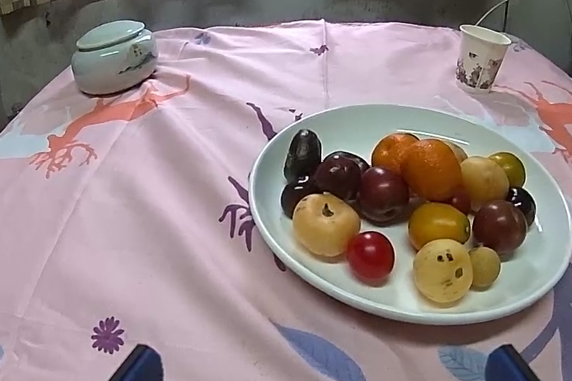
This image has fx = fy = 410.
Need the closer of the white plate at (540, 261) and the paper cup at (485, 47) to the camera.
white plate

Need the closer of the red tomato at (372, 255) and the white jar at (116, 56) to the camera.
red tomato

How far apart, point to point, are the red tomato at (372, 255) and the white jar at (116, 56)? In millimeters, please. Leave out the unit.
464

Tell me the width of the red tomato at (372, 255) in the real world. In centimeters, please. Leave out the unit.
3.0

